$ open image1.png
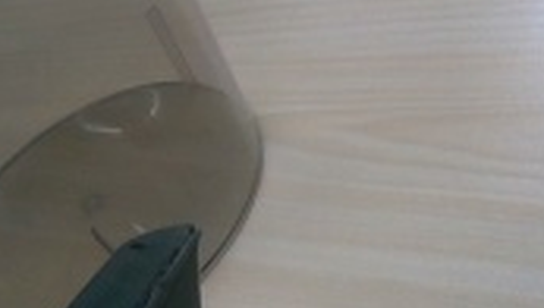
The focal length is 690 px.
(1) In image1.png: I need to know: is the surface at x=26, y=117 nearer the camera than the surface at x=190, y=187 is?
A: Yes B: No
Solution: A
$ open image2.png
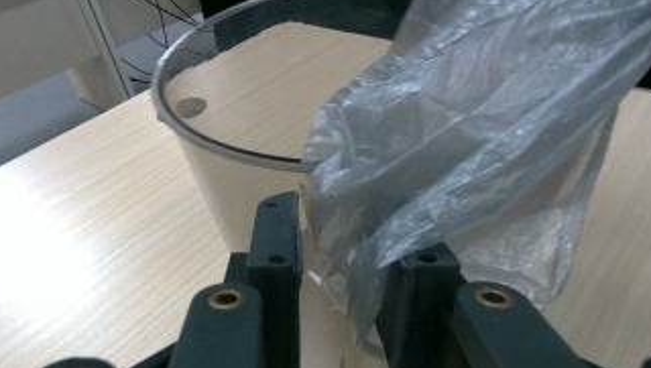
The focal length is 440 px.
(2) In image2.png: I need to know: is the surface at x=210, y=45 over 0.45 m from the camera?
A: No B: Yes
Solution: A
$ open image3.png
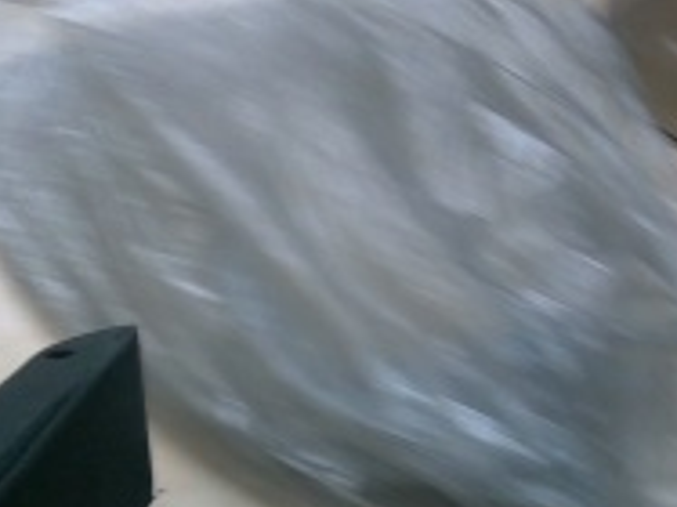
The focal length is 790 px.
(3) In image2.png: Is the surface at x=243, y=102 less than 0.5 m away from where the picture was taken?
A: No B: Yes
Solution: B
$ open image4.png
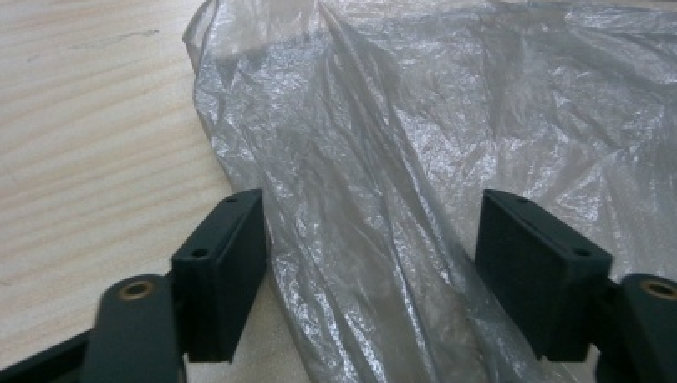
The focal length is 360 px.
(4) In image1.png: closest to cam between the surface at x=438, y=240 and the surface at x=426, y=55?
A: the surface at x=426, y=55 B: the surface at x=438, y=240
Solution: B
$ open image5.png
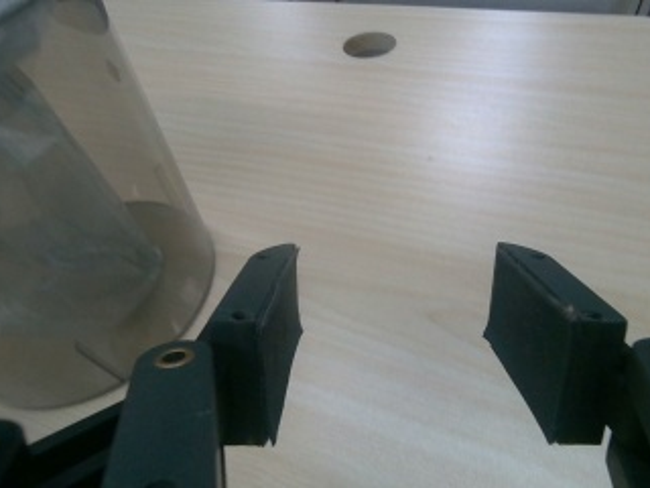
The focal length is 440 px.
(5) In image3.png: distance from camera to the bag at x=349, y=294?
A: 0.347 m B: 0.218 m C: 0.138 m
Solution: B
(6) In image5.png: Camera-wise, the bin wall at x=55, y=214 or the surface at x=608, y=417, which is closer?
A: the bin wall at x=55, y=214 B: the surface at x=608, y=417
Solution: B
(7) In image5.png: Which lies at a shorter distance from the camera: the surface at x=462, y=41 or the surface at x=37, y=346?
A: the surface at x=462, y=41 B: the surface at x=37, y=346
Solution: B
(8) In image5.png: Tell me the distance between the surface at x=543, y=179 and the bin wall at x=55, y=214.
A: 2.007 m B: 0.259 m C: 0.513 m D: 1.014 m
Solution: B
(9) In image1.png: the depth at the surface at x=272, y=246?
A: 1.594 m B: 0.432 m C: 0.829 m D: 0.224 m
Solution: D
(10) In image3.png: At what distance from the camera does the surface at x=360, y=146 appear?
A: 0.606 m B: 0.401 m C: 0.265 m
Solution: C
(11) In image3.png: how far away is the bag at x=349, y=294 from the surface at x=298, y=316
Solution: 0.016 m.
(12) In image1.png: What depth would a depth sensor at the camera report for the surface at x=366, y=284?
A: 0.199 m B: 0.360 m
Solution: A
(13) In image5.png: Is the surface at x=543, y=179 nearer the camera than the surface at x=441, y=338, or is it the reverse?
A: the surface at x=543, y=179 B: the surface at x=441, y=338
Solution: B
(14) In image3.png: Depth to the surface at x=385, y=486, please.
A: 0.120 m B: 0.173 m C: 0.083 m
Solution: B
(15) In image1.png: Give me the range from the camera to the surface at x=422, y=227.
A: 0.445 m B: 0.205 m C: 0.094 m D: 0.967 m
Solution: B
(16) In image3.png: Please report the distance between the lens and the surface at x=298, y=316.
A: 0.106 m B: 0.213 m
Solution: B
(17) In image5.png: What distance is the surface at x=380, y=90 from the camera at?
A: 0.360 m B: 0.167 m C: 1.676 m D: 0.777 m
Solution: A
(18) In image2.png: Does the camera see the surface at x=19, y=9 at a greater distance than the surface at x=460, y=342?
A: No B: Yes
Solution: B
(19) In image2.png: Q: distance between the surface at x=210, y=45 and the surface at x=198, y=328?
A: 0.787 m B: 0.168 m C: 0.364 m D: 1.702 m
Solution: B
